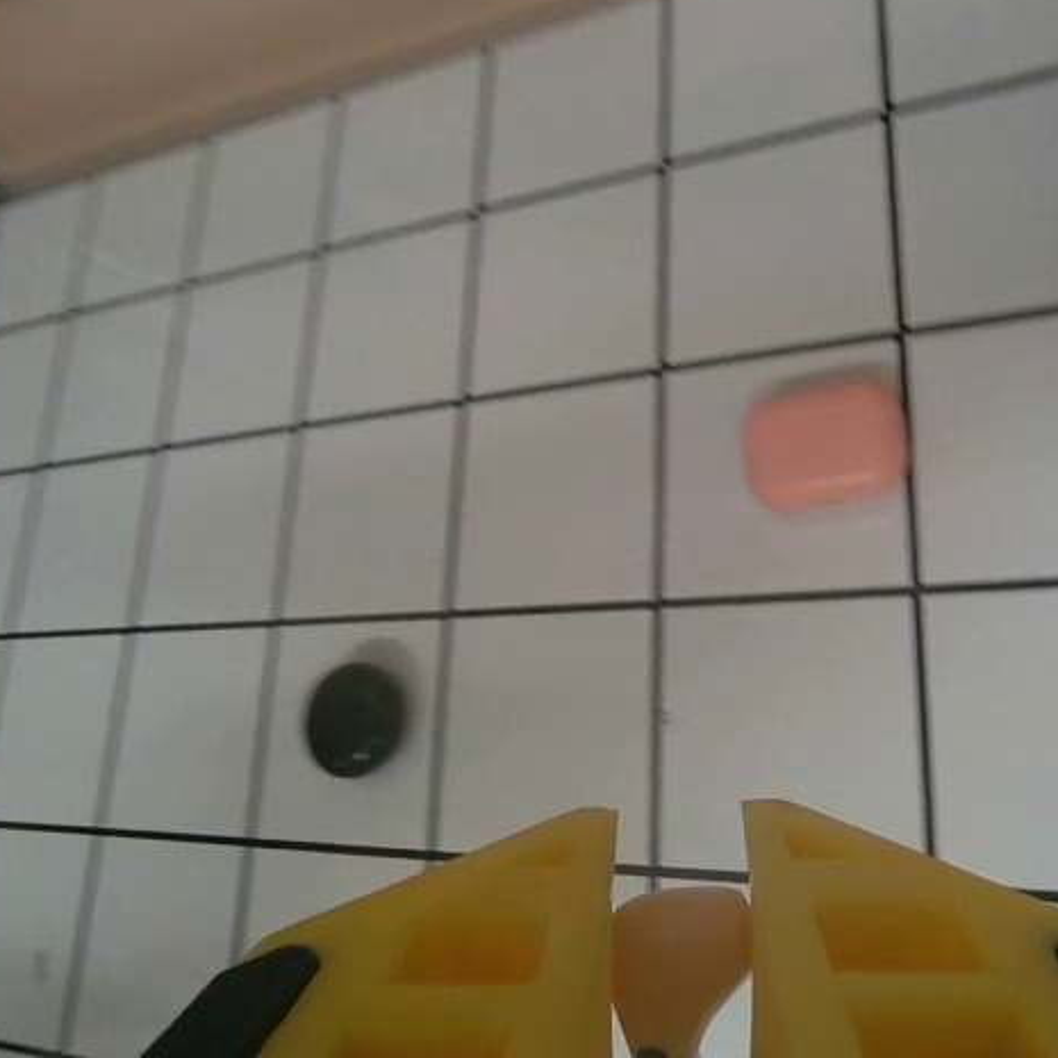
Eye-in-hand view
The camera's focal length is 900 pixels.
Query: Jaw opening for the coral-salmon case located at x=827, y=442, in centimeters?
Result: About 5.9 cm
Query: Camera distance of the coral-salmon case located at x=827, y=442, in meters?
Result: About 0.326 m
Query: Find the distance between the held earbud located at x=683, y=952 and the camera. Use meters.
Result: About 0.094 m
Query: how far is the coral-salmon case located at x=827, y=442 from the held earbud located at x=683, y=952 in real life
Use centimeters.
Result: About 25.0 cm
